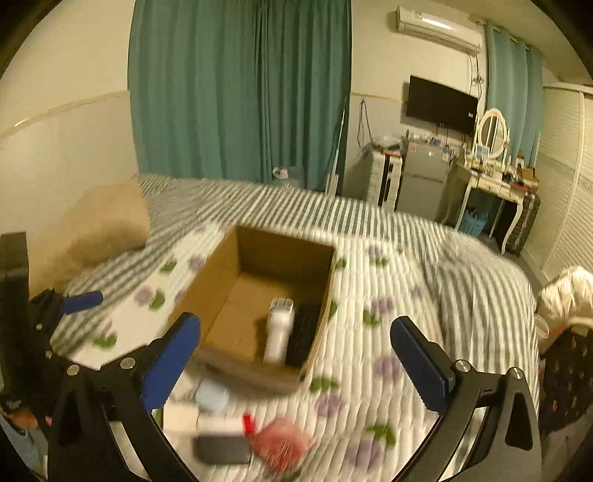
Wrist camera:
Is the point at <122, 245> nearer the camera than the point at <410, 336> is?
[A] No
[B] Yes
A

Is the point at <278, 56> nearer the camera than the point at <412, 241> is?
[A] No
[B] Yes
A

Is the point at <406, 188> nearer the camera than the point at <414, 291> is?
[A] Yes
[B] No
B

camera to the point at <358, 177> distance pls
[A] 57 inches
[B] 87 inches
B

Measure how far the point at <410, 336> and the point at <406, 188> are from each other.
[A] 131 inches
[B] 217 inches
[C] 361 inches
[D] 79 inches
D

